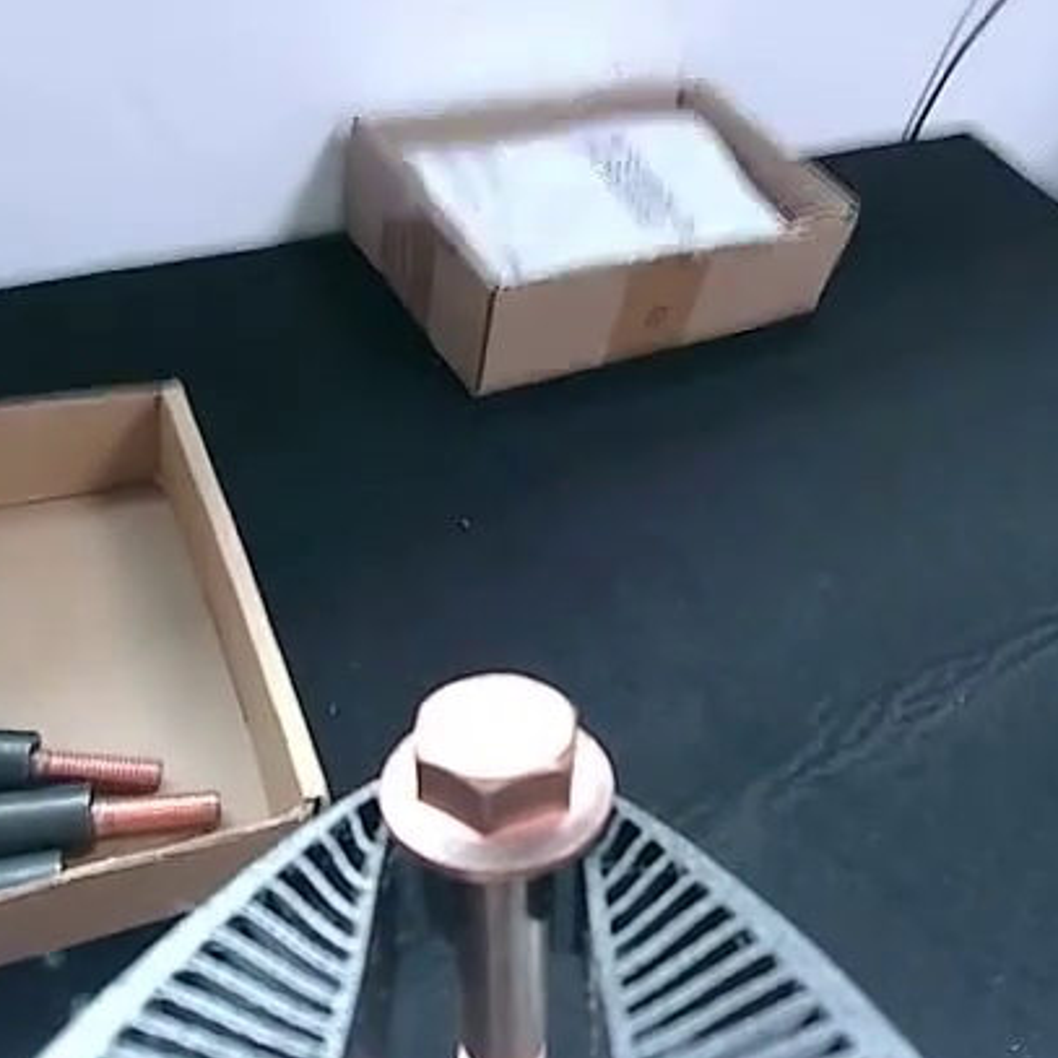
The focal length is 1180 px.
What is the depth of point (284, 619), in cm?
38.4
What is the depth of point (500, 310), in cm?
47.0
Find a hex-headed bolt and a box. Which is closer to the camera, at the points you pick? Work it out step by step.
Hex-headed bolt: at (492, 734), depth: about 11.0 cm
Box: at (503, 334), depth: about 48.1 cm
Compare the depths: 11.0 < 48.1
Answer: hex-headed bolt
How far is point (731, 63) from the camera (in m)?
0.623
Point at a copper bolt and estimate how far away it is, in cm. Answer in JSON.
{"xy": [497, 788], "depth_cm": 10.7}
